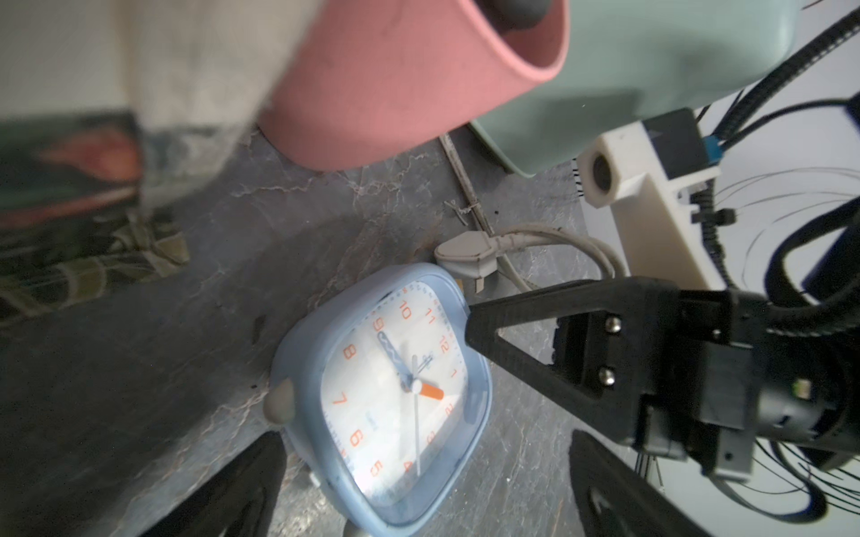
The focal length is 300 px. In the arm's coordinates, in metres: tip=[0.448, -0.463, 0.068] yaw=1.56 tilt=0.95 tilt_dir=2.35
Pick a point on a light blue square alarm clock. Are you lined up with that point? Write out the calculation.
Light blue square alarm clock: pixel (380, 396)
Going straight down, the gripper lands at: (367, 417)
Gap right in the picture ≈ 0.006 m
Gap up in the picture ≈ 0.006 m
Picture right, in the arm's axes = (cos(yaw), sin(yaw)) = (cos(1.56), sin(1.56)) = (0.011, 1.000)
Picture up, in the arm's axes = (-sin(yaw), cos(yaw)) = (-1.000, 0.011)
Move = gap right × picture right + gap up × picture up = 0.006 × (0.011, 1.000) + 0.006 × (-1.000, 0.011) = (-0.006, 0.006) m
Target = tip + move = (0.448, -0.463) + (-0.006, 0.006) = (0.442, -0.457) m
Distance to move = √((-0.006)² + 0.006²) = 0.008 m
Lined up (within 0.02 m)? 0.008 < 0.02, so yes
